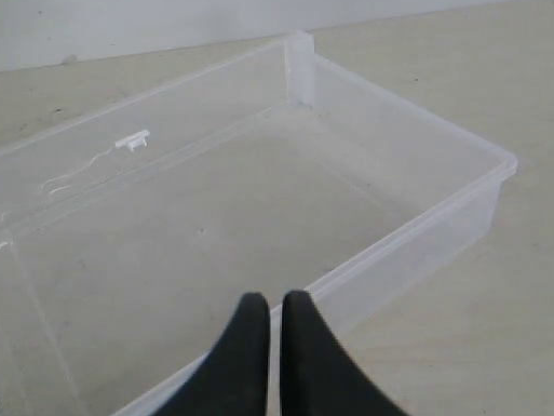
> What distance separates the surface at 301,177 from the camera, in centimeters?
42.8 cm
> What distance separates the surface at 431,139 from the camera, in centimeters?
37.3 cm
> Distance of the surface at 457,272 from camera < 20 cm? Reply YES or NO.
NO
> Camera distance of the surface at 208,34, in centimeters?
64.8 cm
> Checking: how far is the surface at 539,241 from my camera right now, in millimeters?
350 mm
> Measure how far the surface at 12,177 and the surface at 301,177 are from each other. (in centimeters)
22.0 cm
